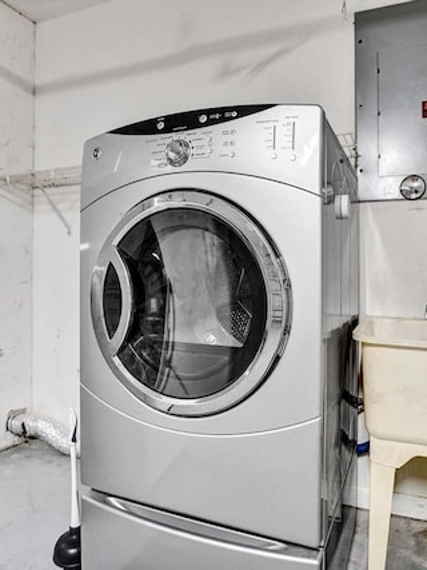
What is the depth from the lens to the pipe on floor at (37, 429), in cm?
219.5
